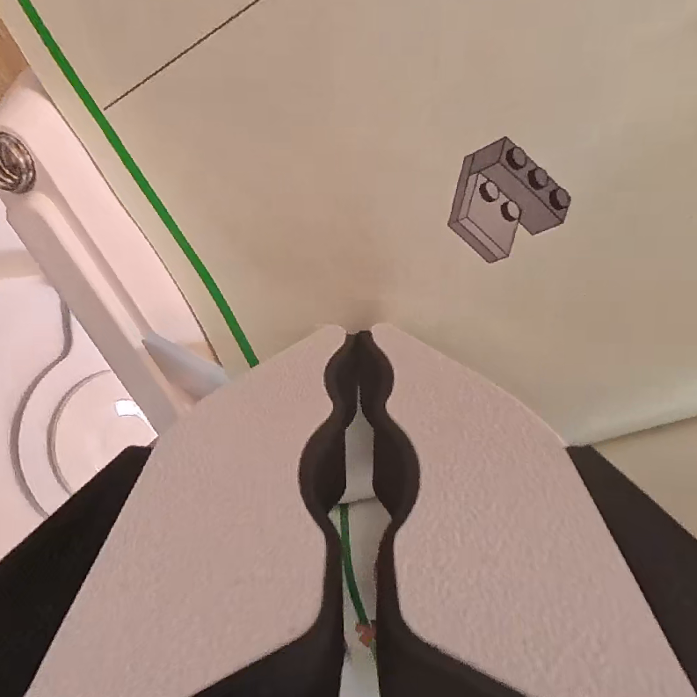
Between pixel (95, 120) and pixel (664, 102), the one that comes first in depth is pixel (664, 102).
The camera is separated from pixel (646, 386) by 13 cm.
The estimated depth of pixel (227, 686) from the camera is 6 cm.
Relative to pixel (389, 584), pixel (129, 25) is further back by 5 cm.
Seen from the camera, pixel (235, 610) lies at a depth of 7 cm.
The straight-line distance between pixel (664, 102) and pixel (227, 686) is 10 cm.
